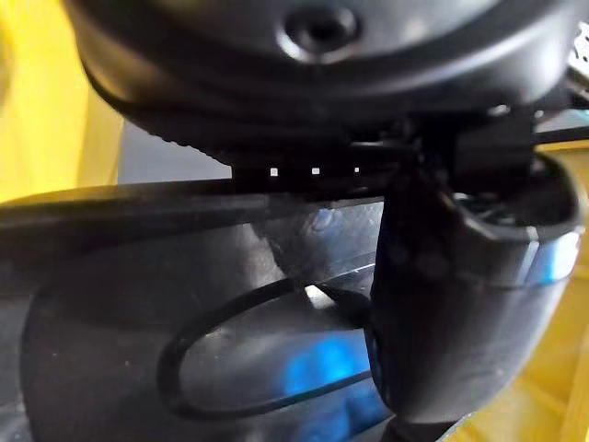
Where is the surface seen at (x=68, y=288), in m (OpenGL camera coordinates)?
(-0.055, -0.012, -0.063)

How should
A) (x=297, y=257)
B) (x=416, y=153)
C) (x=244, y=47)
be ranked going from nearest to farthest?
(x=244, y=47) → (x=416, y=153) → (x=297, y=257)

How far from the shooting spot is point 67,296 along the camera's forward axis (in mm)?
63

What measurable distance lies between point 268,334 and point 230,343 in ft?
0.042

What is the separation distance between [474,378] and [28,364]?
0.102 m

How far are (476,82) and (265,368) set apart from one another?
4.16 inches

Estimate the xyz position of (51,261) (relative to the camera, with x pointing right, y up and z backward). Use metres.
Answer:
(-0.057, -0.006, -0.061)

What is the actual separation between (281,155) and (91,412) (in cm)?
8.6

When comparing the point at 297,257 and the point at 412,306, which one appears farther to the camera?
the point at 297,257

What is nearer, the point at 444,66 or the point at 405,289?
the point at 444,66

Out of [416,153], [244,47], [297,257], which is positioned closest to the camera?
[244,47]

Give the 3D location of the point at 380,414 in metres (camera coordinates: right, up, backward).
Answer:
(0.034, -0.083, -0.127)

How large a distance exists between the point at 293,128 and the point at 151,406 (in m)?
0.091

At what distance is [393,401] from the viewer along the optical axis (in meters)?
0.080

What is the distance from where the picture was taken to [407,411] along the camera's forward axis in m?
0.076

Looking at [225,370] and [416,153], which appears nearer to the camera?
[416,153]

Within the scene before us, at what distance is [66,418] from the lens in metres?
0.071

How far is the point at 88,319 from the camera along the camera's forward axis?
0.216ft

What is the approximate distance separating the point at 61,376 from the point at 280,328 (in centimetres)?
5.9

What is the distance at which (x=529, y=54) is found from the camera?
0.044 meters

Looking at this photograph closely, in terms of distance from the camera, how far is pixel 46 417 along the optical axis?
67 millimetres

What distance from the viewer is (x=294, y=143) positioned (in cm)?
6.0

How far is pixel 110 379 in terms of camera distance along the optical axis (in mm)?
73
